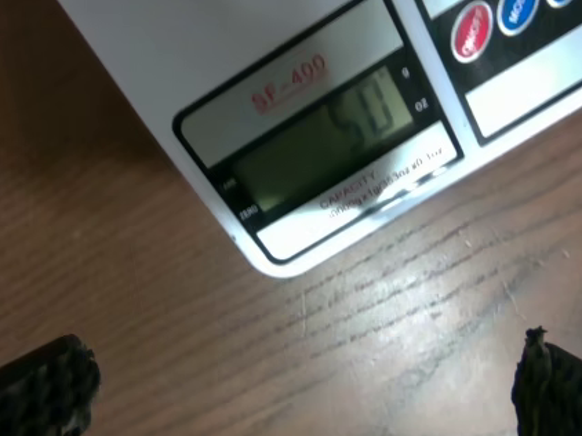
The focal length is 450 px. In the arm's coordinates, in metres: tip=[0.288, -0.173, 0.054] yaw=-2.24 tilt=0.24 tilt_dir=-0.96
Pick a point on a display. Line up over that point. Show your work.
Display: at (341, 135)
Where the gripper would land: (294, 279)
Offset right in the image ≈ 0.013 m
Offset up in the image ≈ 0.046 m
Image right, in the arm's axes = (cos(yaw), sin(yaw)) = (cos(-2.24), sin(-2.24)) = (-0.620, -0.784)
Image up, in the arm's axes = (-sin(yaw), cos(yaw)) = (0.784, -0.620)
Move = offset right · image right + offset up · image up = 0.013 · (-0.620, -0.784) + 0.046 · (0.784, -0.620) = (0.028, -0.039) m
Goal = tip + move = (0.288, -0.173) + (0.028, -0.039) = (0.316, -0.212) m
Distance to move = √(0.028² + (-0.039)²) = 0.048 m
Lined up to begin with (within 0.02 m)? 0.048 ≥ 0.02, so no
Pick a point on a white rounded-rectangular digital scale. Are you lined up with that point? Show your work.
White rounded-rectangular digital scale: at (331, 83)
Where the gripper would land: (294, 279)
Offset right in the image ≈ 0.010 m
Offset up in the image ≈ 0.060 m
Image right, in the arm's axes = (cos(yaw), sin(yaw)) = (cos(-2.24), sin(-2.24)) = (-0.620, -0.784)
Image up, in the arm's axes = (-sin(yaw), cos(yaw)) = (0.784, -0.620)
Move = offset right · image right + offset up · image up = 0.010 · (-0.620, -0.784) + 0.060 · (0.784, -0.620) = (0.041, -0.045) m
Goal = tip + move = (0.288, -0.173) + (0.041, -0.045) = (0.329, -0.218) m
Distance to move = √(0.041² + (-0.045)²) = 0.061 m
Lined up (within 0.02 m)? 0.061 ≥ 0.02, so no
